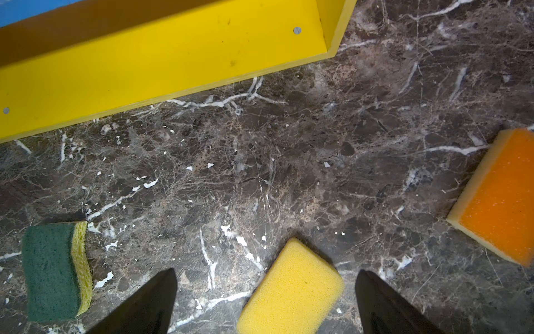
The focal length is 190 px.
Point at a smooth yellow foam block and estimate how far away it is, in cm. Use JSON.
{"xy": [295, 296], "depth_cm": 19.8}
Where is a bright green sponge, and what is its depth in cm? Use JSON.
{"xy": [54, 259], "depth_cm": 23.5}
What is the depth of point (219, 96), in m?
0.253
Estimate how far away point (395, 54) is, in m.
0.232
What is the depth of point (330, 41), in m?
0.215
